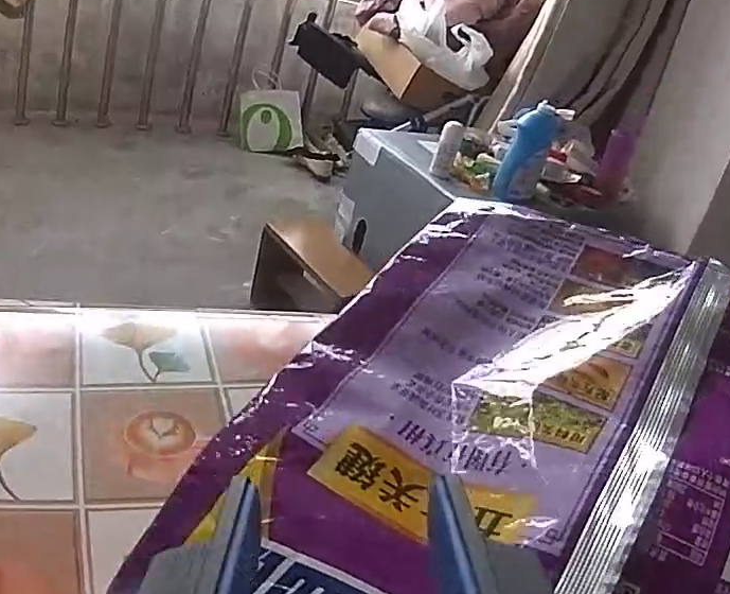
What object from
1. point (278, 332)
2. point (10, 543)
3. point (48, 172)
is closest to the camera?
point (10, 543)

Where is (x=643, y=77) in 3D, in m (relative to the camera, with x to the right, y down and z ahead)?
(0.694, -0.550, 1.460)

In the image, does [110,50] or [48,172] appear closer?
[48,172]

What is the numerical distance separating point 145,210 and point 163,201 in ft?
0.305

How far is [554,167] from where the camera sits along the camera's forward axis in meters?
1.315

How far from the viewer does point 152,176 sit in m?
1.846

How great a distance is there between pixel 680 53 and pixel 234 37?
1.469m

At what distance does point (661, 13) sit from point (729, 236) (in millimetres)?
562

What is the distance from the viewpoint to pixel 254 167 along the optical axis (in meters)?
2.118

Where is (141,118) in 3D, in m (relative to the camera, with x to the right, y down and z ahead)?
(-0.781, -0.641, 2.159)

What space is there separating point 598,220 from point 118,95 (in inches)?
64.52

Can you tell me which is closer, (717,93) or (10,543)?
(10,543)

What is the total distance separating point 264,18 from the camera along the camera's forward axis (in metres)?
2.139

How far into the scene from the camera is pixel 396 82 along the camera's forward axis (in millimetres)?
1661

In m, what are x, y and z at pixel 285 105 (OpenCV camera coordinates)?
(-0.277, -0.684, 2.253)

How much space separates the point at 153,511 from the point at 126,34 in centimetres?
205.1

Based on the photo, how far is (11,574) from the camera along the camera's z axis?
26.8 cm

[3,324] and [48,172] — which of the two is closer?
[3,324]

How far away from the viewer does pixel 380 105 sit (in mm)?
1701

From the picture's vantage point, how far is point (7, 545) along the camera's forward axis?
0.282 meters

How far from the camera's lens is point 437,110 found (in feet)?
5.434

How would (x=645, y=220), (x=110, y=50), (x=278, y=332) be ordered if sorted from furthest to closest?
(x=110, y=50) → (x=645, y=220) → (x=278, y=332)

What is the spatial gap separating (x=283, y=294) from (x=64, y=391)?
0.989 metres
